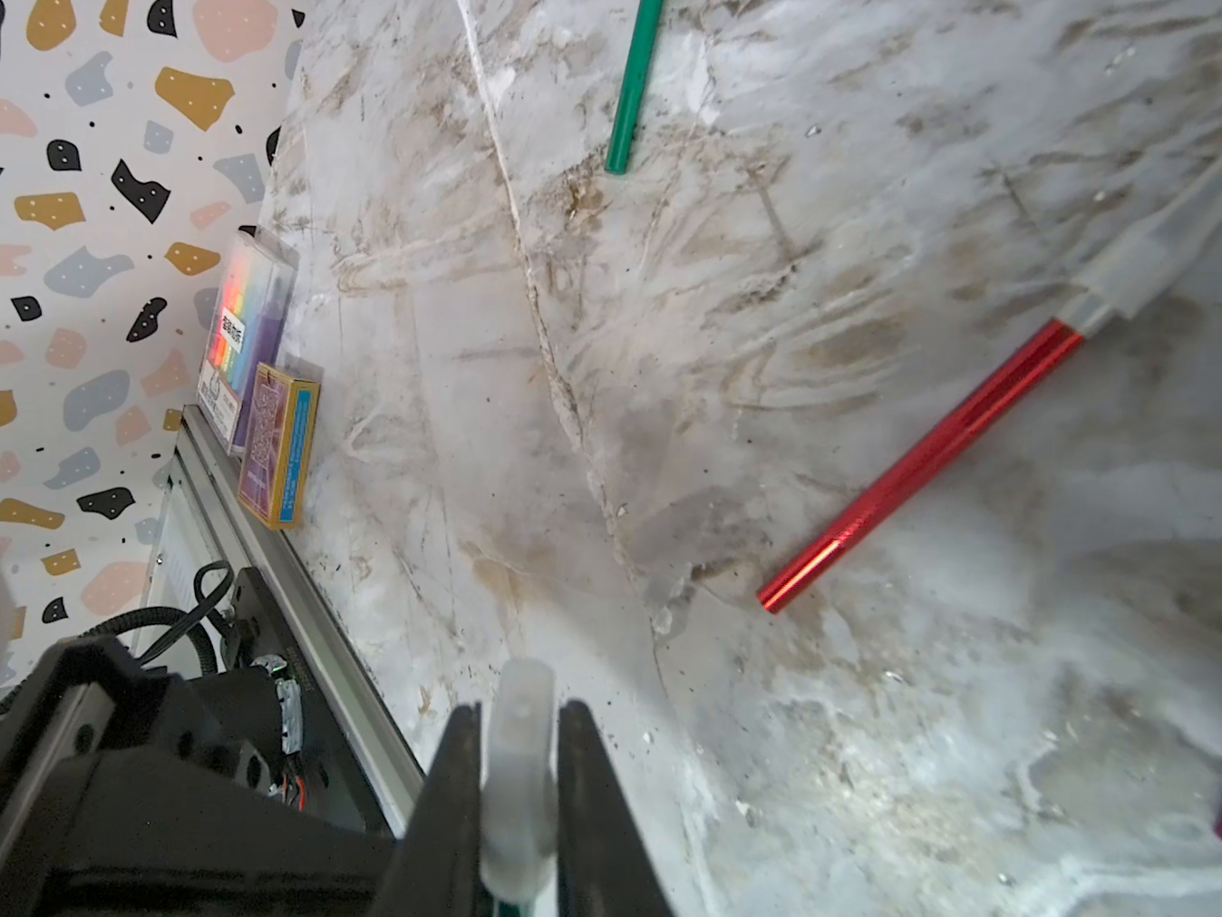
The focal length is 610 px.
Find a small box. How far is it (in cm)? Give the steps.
Position in the image: (281, 452)
Edges: (265, 524), (291, 376)
Apparent size = sqrt((291 - 265)**2 + (524 - 376)**2) = 150 px
Physical size ~ 8.8 cm
Depth = focal length * physical size / apparent size = 610 * 8.8 / 150 = 35.8 cm
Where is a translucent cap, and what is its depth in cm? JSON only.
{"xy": [517, 773], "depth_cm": 7.2}
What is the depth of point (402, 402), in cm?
31.7
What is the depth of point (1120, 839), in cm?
12.2
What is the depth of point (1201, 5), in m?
0.12
